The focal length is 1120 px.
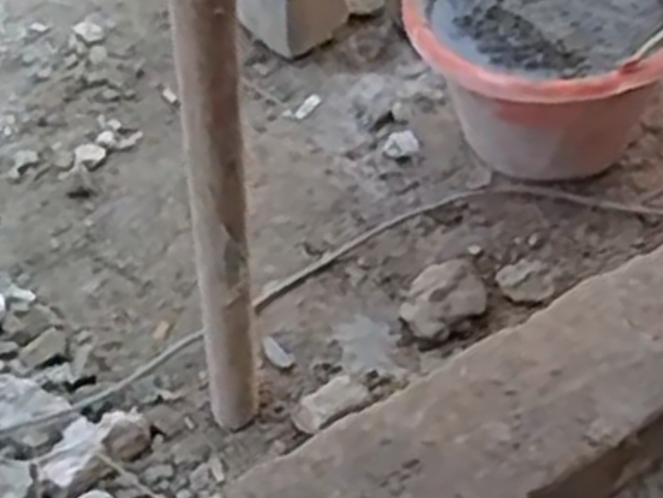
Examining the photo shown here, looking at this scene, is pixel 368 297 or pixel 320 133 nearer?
pixel 368 297

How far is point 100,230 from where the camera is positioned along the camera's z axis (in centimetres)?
115.6

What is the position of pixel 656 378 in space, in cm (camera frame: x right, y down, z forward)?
(26.2, 10.5, 91.5)

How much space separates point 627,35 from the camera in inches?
43.79

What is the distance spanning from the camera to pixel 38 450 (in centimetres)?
97.0

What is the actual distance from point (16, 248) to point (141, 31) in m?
0.359

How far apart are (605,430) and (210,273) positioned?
1.090 ft

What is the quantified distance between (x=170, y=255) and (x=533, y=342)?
0.389m

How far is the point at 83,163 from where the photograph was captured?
1218 millimetres

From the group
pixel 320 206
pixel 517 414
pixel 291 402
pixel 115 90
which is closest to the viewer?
pixel 517 414

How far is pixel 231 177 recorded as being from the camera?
771 millimetres

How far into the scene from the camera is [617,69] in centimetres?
105.6

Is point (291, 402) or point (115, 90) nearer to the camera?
point (291, 402)

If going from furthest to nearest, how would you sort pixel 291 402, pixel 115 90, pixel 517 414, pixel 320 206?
pixel 115 90 > pixel 320 206 > pixel 291 402 > pixel 517 414

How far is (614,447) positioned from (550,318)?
0.409ft

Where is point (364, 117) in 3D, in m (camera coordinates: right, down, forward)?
(0.038, -0.151, 1.293)

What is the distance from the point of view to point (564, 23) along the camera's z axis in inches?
44.23

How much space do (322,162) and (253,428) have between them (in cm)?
35.7

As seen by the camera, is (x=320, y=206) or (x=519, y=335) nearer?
(x=519, y=335)

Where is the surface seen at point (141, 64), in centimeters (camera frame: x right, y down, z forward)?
(-22.7, -22.1, 133.4)

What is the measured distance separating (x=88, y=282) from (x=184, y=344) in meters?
0.135

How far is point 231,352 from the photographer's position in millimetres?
905

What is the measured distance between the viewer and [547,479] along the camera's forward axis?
0.860 metres
